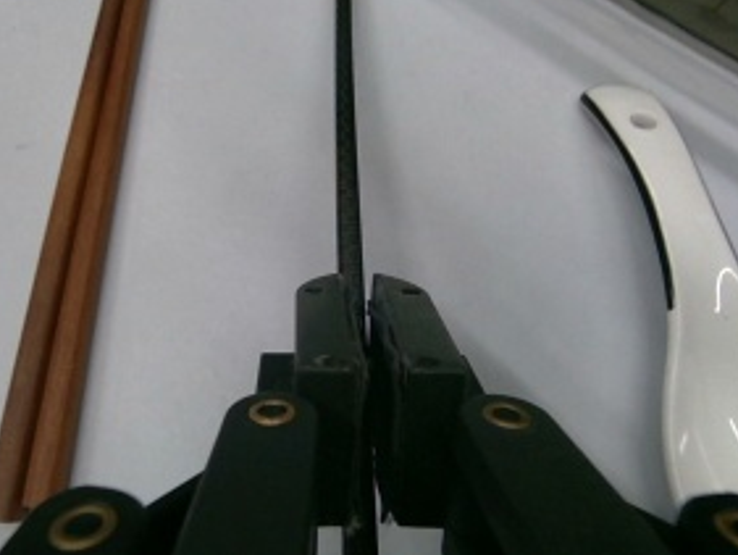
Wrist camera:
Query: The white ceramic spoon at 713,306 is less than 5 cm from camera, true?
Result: No
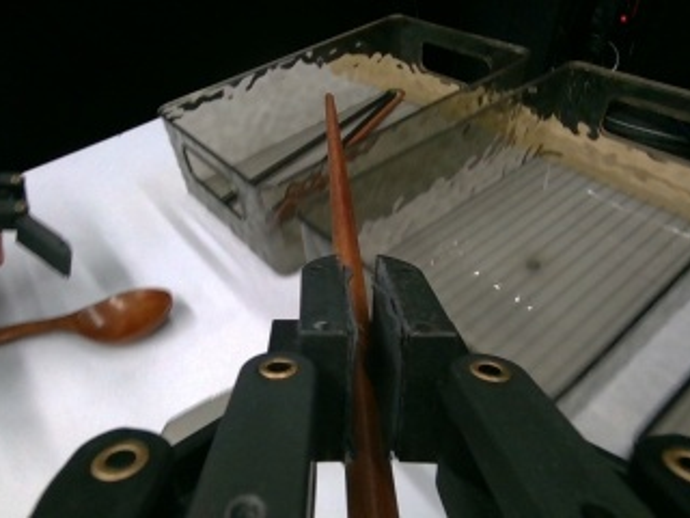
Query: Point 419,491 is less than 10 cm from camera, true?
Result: No
